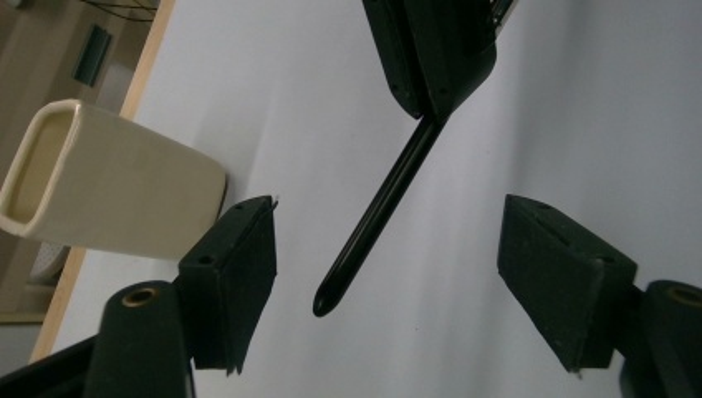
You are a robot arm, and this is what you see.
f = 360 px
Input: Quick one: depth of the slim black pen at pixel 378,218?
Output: Approx. 107 millimeters
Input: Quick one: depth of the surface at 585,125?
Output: Approx. 162 millimeters
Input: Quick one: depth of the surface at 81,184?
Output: Approx. 195 millimeters
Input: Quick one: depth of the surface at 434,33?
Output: Approx. 89 millimeters
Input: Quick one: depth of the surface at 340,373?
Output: Approx. 191 millimeters
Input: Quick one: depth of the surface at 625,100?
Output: Approx. 156 millimeters
